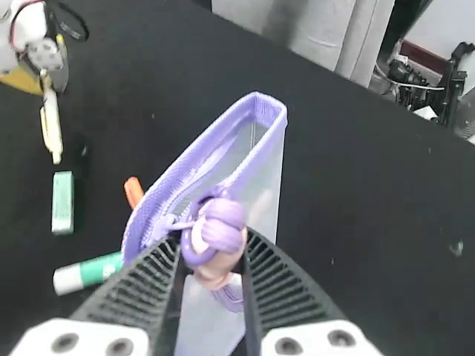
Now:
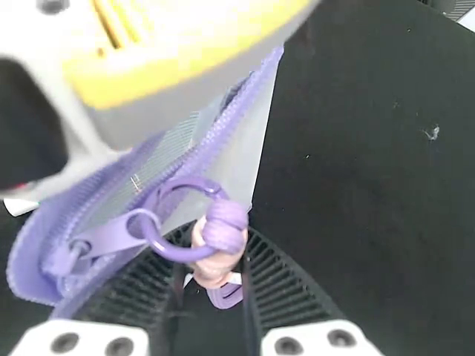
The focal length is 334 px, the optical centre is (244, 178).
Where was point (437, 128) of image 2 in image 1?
[460, 244]
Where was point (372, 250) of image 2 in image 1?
out of view
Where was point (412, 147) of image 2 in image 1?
[436, 262]
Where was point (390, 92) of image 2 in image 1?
[413, 206]
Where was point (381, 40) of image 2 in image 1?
[405, 158]
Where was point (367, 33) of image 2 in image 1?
[391, 151]
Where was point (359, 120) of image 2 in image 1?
[384, 231]
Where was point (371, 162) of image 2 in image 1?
[396, 274]
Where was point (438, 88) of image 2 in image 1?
[460, 206]
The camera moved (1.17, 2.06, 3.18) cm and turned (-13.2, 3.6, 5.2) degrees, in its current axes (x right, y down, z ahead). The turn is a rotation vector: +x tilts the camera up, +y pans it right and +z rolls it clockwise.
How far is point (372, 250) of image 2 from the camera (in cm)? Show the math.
Match in image 1: out of view, so can't triangulate
Depth ≈ 34.4 cm
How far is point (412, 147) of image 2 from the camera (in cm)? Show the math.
Match in image 1: (436, 262)
Lens distortion: small
Without the rotation = (436, 262) rotated by (13.2, -3.6, -5.2) degrees = (408, 166)
Shift in y = 166 − 147 = 19 px
Pixels from centre = 166 − 178 = -12 px
Depth = (focal length × move down − pixels from centre × move ahead) ÷ shift = (334 × 2.06 − (-12) × 3.18) ÷ 19 = (688.04 − (-38.16)) ÷ 19 = 726.2 ÷ 19 = 38.2 cm
